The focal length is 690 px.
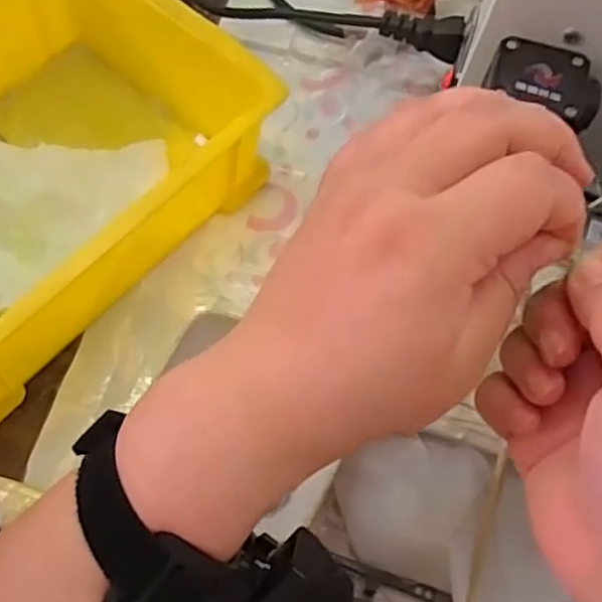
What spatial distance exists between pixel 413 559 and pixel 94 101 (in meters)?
0.32

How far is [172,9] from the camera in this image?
0.37m

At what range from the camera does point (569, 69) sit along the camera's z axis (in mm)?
331

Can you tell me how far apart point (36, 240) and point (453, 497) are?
10.08 inches

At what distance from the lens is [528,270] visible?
0.22 meters

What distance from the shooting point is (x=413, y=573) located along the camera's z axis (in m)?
0.32

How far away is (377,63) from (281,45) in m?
0.07

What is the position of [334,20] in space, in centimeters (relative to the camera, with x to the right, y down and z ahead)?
(2.0, -18.3, 46.9)

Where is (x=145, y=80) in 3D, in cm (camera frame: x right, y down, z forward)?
(-9.6, -13.4, 42.1)

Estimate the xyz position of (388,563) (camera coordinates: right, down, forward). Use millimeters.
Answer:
(39, 122, 321)

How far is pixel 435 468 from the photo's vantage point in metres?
0.33

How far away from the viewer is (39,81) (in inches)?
16.64

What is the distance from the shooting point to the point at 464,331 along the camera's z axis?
0.676ft

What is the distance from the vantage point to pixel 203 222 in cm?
40.2

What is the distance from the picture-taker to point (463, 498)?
324mm

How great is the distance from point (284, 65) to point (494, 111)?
288 mm
